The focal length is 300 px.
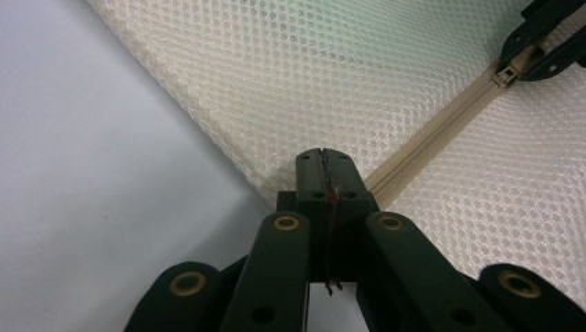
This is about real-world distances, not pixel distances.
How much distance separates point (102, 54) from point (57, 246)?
0.078 metres

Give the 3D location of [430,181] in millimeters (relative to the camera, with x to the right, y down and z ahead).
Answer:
(56, 6, 122)

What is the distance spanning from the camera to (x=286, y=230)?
2.69 inches

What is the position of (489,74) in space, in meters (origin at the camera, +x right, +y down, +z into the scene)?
(0.098, -0.046, 0.149)

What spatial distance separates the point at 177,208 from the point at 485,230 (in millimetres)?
113

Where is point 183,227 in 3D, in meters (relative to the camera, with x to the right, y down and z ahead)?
(-0.038, 0.021, 0.103)

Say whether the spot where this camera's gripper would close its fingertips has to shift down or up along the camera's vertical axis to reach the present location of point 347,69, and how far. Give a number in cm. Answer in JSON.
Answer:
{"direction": "up", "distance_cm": 4.6}

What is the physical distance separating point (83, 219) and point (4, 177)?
3.1 cm

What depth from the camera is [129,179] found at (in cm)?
10.7

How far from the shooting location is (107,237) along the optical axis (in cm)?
9.8

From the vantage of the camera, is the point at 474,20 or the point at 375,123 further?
the point at 474,20

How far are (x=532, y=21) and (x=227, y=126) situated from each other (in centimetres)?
14.7

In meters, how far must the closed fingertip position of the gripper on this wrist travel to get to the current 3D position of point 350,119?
0.030

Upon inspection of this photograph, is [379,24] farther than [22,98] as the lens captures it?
Yes

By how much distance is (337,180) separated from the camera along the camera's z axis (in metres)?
0.084

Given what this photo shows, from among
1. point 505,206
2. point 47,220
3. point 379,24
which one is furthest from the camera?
point 379,24

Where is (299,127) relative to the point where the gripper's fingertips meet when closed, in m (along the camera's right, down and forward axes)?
(-0.007, -0.018, 0.011)

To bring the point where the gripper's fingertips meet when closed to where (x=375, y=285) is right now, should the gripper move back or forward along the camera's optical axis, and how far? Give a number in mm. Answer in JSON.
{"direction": "back", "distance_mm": 45}

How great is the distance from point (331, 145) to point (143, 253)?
78mm

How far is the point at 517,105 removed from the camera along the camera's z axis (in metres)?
0.146

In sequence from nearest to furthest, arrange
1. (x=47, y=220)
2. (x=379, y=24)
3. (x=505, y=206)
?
(x=47, y=220)
(x=505, y=206)
(x=379, y=24)

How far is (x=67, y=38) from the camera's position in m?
0.125

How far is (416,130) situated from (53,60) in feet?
0.502

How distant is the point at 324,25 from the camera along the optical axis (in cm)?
14.2

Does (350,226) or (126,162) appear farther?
(126,162)

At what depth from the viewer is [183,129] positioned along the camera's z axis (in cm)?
11.7

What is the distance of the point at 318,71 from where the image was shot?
135mm
